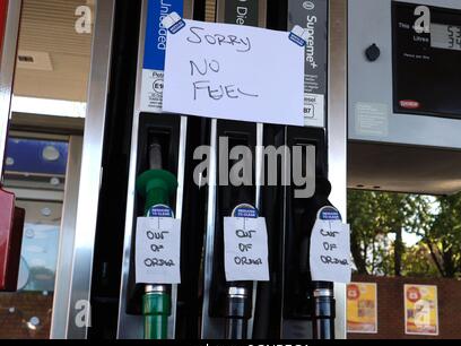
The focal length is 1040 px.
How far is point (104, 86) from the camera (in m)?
2.273
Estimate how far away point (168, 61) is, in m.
2.276
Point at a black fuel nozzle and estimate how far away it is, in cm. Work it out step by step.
Location: (319, 287)
Opposite edges: (316, 179), (322, 338)
Size in pixels = √((322 − 316)² + (338 − 179)²) = 159 px
Real size ≈ 33.0 cm
Depth = focal length × real size ÷ size in pixels = 1040 × 33.0 ÷ 159 = 215.8 cm
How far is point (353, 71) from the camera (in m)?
2.699
